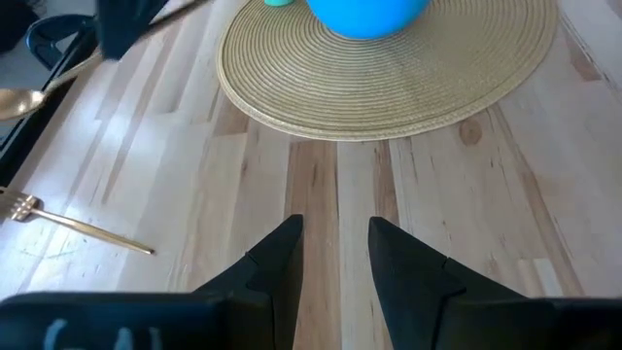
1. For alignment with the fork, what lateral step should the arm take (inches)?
12.2 inches left
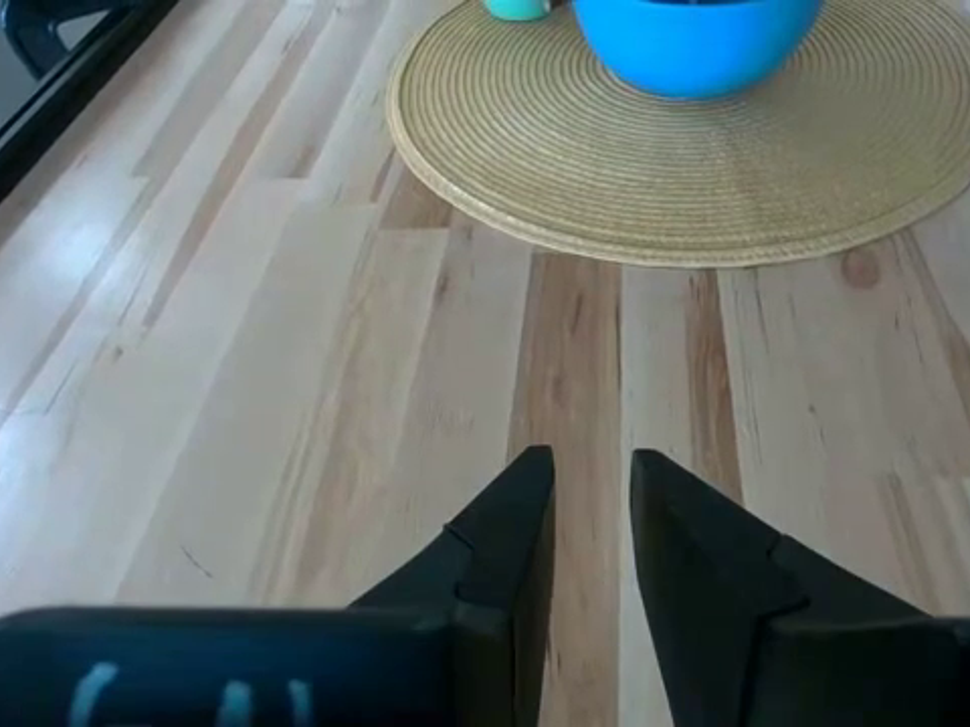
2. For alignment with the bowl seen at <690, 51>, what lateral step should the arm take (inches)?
2.6 inches right
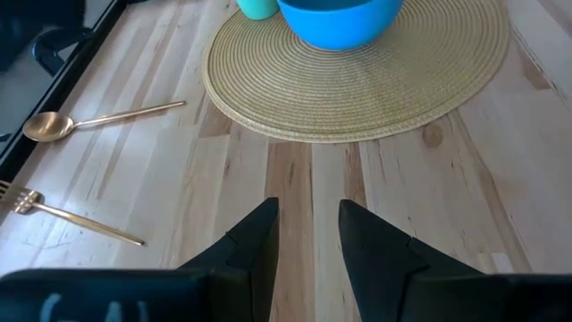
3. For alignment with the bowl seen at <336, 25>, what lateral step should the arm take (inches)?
1.5 inches right
